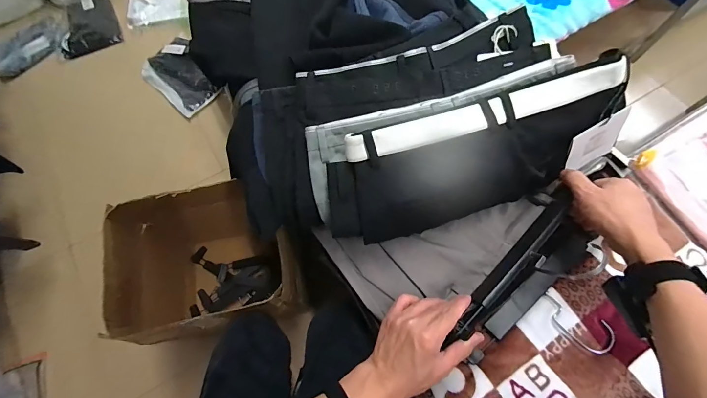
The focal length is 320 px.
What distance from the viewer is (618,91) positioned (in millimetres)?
407

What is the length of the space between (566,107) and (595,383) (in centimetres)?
36.1

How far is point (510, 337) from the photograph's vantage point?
44.6cm

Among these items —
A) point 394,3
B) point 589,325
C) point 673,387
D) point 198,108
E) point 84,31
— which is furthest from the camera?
point 84,31

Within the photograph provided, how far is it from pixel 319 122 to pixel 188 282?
923mm

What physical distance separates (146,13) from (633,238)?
81.14 inches

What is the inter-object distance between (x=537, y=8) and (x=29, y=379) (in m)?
1.93

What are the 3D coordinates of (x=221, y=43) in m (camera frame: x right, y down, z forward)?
(-0.285, -0.337, 0.692)

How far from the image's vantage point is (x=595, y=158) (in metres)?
0.49

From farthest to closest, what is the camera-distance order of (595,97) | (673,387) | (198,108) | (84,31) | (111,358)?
1. (84,31)
2. (198,108)
3. (111,358)
4. (595,97)
5. (673,387)

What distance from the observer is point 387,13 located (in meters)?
0.60

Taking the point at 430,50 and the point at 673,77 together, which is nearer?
the point at 430,50

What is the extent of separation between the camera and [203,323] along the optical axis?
682 mm

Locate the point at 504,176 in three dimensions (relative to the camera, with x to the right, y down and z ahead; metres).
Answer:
(0.208, -0.031, 0.434)

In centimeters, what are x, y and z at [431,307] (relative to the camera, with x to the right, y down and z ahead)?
(10.2, 14.1, 41.2)

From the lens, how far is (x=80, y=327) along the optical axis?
1278mm

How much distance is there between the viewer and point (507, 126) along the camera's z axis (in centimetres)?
41.2

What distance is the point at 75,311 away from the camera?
128.6 cm

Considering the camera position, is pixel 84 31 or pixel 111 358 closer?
pixel 111 358

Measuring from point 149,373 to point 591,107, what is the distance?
143.2 centimetres

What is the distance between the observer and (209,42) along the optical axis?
0.70 meters

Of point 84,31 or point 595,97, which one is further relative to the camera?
point 84,31

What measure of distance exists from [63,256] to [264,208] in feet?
4.04
